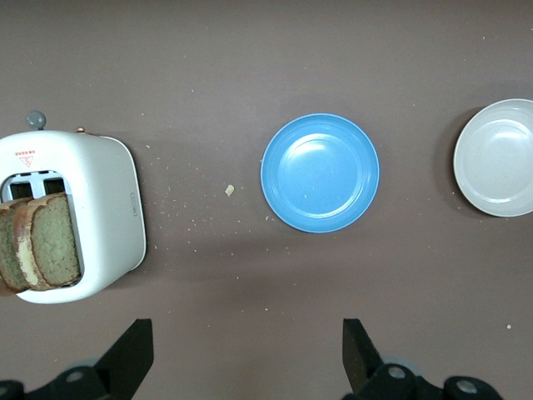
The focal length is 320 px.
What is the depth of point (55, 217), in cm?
38.0
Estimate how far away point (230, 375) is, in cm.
60.1
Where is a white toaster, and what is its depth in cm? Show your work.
Position in the image: (87, 166)
Edge pixels: (60, 132), (85, 296)
Size in pixels = √((85 - 60)² + (296 - 132)²) = 166 px
Physical size ≈ 21.3 cm
Distance = focal length × physical size / size in pixels = 320 × 21.3 / 166 = 41.1 cm
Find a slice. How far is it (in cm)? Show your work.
Position in the image: (45, 245)
Edge pixels: (36, 200), (52, 288)
Size in pixels = √((52 - 36)² + (288 - 200)²) = 89 px
Physical size ≈ 10.4 cm
Distance = focal length × physical size / size in pixels = 320 × 10.4 / 89 = 37.4 cm
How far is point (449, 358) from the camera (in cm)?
60.5
